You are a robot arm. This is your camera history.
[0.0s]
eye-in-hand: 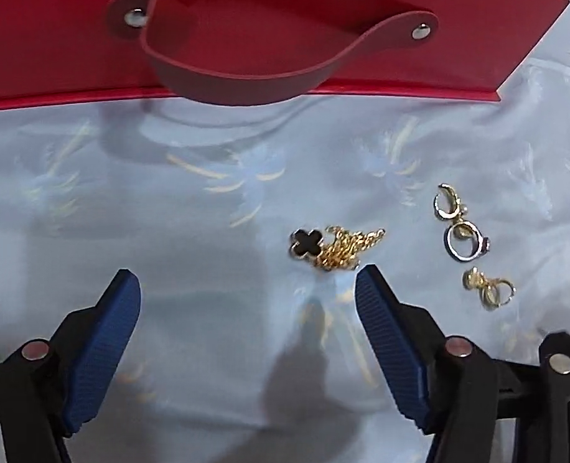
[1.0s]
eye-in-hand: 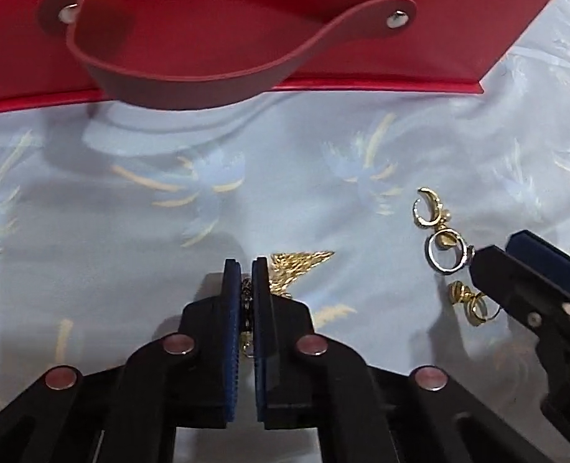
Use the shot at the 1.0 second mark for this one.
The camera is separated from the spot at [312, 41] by 11.1 cm.
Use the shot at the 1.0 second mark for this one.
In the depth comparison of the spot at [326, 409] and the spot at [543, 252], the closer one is the spot at [326, 409].
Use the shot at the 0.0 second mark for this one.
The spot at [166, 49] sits 11.9 cm from the camera.
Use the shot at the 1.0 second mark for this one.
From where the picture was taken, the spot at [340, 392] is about 7.1 cm away.
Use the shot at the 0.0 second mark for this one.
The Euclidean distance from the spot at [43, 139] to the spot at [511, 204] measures 24.8 cm.
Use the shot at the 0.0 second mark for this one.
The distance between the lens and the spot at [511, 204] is 19.4 cm.
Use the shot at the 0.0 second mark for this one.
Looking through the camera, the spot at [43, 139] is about 14.7 cm away.
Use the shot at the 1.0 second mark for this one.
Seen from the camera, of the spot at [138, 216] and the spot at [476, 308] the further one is the spot at [476, 308].
